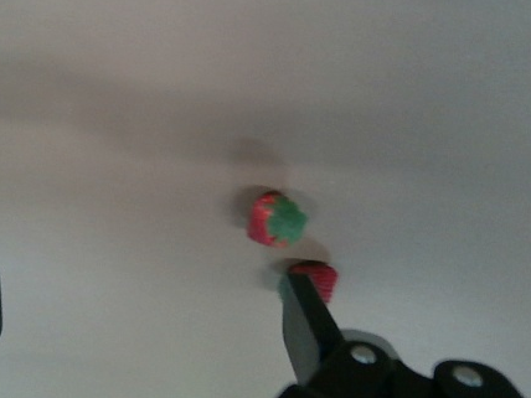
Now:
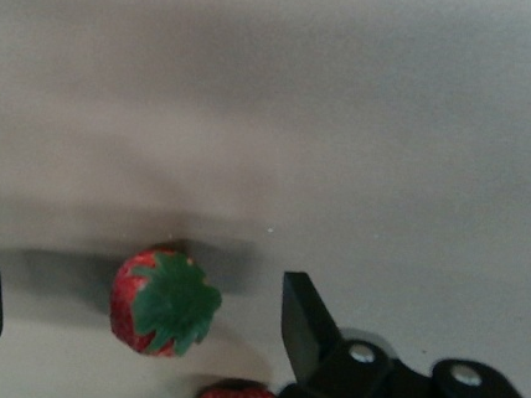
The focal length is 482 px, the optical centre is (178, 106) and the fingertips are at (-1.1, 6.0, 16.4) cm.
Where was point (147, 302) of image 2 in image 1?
[274, 222]
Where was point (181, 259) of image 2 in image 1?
[286, 199]
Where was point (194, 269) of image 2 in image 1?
[292, 204]
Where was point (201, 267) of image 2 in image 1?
[295, 203]
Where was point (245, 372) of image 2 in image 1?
[315, 256]
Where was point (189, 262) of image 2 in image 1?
[291, 201]
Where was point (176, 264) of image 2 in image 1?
[286, 203]
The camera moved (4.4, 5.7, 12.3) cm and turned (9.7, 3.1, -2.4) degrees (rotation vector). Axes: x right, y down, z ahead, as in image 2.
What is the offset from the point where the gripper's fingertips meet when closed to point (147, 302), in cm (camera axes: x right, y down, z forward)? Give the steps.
Same point in image 1: (274, 222)
Lens distortion: small
Without the rotation = (274, 222) rotated by (-9.7, -3.1, 2.4) degrees = (245, 315)
Shift in x = 245 - 147 = 98 px
Pixels from centre = 245 - 178 = 67 px
Depth = (focal length · move right - pixels from centre · move ahead) / shift = (482 · 4.4 - 67 · 12.3) / 98 = (2120.8 - 824.1) / 98 = 1296.7 / 98 = 13.2 cm
Right of the camera = (x - centre x) · depth / focal length = (147 - 178) · 13.2 / 482 = -0.8 cm
Down from the camera = (y - centre y) · depth / focal length = (302 - 106) · 13.2 / 482 = 5.4 cm
Offset = (right, down, depth) - fingertips = (-0.8, 5.4, 13.2) - (-1.1, 6.0, 16.4) = (0.3, -0.6, -3.2) cm
Would the fingertips close on that exact spot? maybe
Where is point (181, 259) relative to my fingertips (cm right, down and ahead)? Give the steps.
Same point in image 1: (286, 199)
Lens distortion: small
Without the rotation = (286, 199) rotated by (-9.7, -3.1, 2.4) degrees = (258, 290)
Shift in x = 258 - 181 = 77 px
Pixels from centre = 258 - 178 = 80 px
Depth = (focal length · move right - pixels from centre · move ahead) / shift = (482 · 4.4 - 80 · 12.3) / 77 = (2120.8 - 984) / 77 = 1136.8 / 77 = 14.8 cm
Right of the camera = (x - centre x) · depth / focal length = (181 - 178) · 14.8 / 482 = 0.1 cm
Down from the camera = (y - centre y) · depth / focal length = (259 - 106) · 14.8 / 482 = 4.7 cm
Offset = (right, down, depth) - fingertips = (0.1, 4.7, 14.8) - (-1.1, 6.0, 16.4) = (1.2, -1.3, -1.6) cm
Would the fingertips close on that exact spot? maybe
